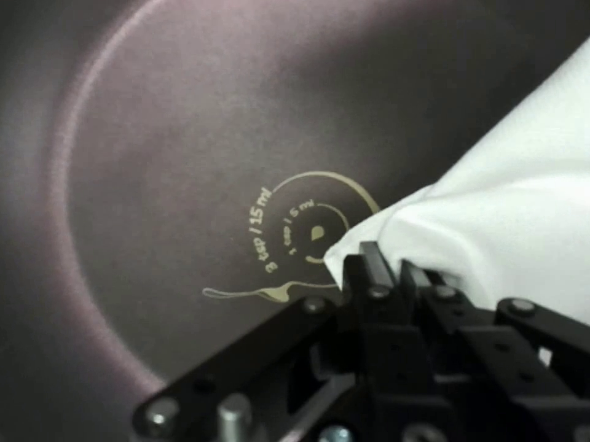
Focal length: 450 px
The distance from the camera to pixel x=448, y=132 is 186 millimetres.
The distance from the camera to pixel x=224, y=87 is 187 millimetres.
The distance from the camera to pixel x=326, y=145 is 191 millimetres.
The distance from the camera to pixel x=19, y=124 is 187 millimetres.
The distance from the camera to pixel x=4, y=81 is 175 millimetres.
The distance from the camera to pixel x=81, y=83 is 188 millimetres.
